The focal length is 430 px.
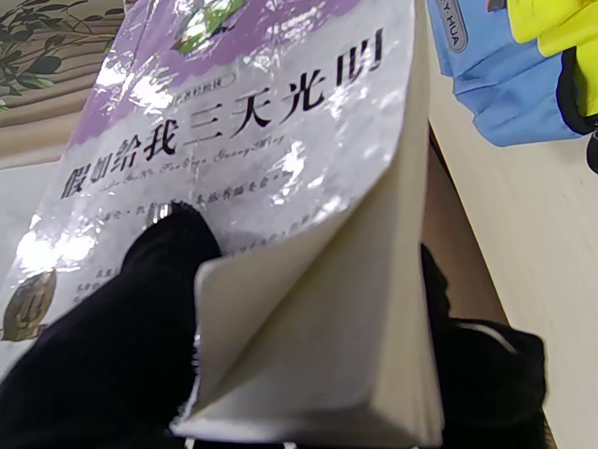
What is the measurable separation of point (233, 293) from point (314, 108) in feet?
0.186

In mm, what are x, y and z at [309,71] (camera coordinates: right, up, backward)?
(2, 41, -121)

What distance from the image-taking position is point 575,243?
0.404 metres

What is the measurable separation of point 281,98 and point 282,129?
0.012 m

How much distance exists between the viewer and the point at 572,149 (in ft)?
1.278

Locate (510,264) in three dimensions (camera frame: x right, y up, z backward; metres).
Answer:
(0.232, -0.046, -0.513)

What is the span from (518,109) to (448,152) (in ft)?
0.756

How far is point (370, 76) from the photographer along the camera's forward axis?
0.346 ft

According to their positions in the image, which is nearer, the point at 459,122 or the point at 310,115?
the point at 310,115

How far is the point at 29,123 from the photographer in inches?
26.09

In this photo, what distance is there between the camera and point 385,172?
0.287 feet

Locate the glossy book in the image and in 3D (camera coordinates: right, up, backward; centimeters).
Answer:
(244, 122), at (-1.6, 2.9, -12.6)

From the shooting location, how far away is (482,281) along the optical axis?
0.570m

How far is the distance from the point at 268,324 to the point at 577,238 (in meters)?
0.402

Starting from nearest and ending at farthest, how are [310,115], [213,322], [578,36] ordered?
[213,322] → [310,115] → [578,36]

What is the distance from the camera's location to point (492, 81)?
400 millimetres

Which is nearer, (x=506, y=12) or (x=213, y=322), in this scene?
(x=213, y=322)

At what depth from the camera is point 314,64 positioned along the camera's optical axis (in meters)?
0.121
